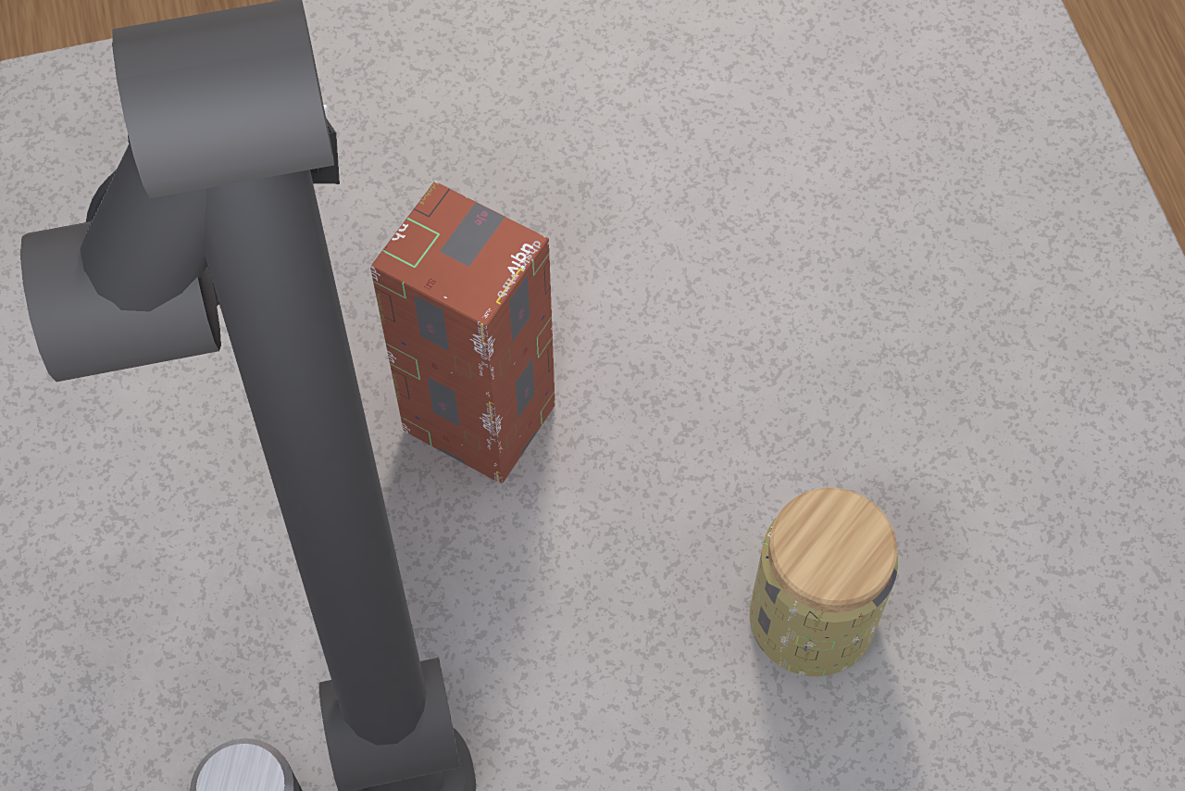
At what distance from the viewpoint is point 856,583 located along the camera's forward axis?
1.015 metres

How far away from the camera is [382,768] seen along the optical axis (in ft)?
3.103

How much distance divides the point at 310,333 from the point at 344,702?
0.278 m

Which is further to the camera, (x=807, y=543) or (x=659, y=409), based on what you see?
(x=659, y=409)

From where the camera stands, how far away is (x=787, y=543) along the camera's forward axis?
102.6 centimetres

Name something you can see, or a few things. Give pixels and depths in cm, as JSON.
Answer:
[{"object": "box", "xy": [467, 330], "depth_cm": 100.8}]

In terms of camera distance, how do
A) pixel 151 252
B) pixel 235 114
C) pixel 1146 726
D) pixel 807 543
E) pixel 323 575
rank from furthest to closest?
pixel 1146 726 → pixel 807 543 → pixel 323 575 → pixel 151 252 → pixel 235 114

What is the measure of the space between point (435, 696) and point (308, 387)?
10.83 inches

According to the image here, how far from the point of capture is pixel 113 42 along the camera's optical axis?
611mm

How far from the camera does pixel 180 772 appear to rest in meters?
1.086

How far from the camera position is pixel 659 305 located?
1.232m

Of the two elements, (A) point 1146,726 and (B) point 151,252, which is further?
(A) point 1146,726

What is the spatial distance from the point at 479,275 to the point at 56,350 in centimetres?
34.3

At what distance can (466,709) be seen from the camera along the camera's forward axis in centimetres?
110.4

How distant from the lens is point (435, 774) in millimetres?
1016

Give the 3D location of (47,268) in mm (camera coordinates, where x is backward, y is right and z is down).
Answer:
(-693, -203, -47)

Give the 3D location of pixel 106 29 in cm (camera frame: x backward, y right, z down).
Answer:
(-245.3, -64.3, -48.4)

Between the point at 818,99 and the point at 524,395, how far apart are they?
1.132ft
